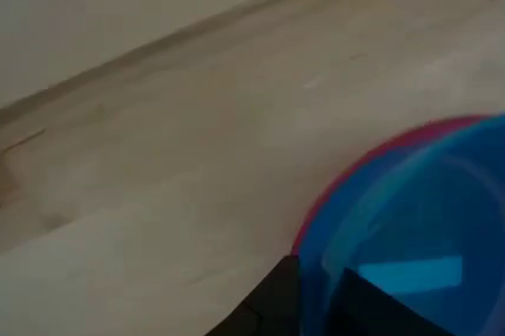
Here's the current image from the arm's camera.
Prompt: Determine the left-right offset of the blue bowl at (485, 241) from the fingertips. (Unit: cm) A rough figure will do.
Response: Right: 6 centimeters

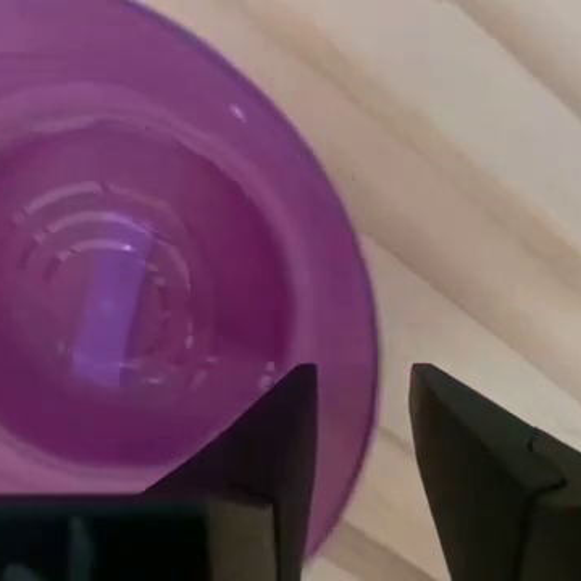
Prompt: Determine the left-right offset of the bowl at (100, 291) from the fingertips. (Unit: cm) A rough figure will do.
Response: Left: 6 centimeters

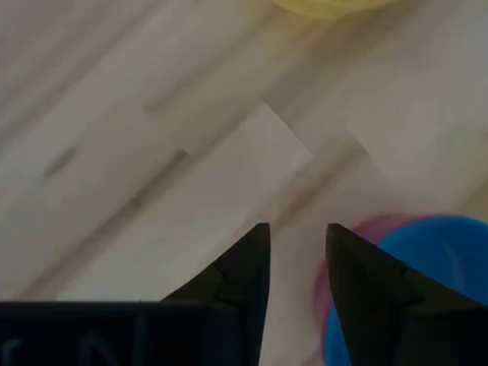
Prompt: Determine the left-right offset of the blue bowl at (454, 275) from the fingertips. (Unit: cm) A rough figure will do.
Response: Right: 11 centimeters

